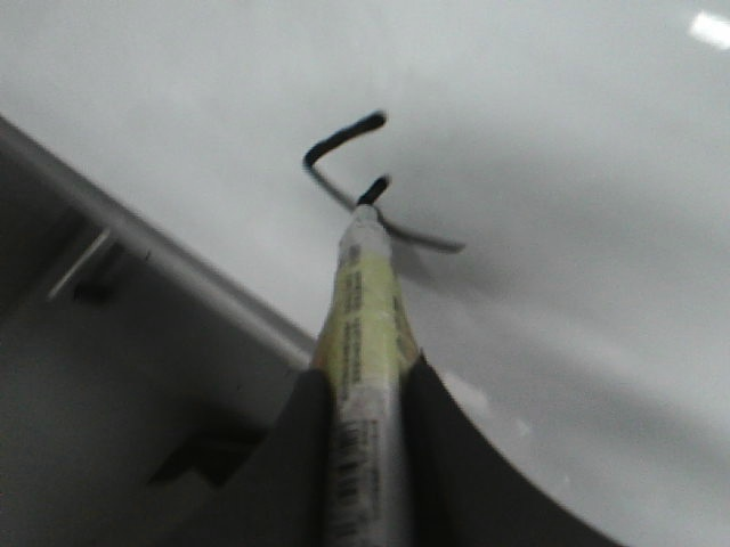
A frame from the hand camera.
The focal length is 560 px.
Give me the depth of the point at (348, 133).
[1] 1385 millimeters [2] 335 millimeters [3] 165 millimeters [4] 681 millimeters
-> [3]
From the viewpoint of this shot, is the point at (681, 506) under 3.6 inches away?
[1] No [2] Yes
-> [1]
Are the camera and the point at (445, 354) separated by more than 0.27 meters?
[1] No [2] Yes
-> [1]
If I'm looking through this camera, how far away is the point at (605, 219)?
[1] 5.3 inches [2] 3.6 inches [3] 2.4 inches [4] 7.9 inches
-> [1]
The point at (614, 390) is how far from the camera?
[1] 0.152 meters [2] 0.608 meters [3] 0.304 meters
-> [1]
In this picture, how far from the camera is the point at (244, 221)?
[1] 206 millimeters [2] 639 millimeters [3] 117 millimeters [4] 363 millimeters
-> [1]
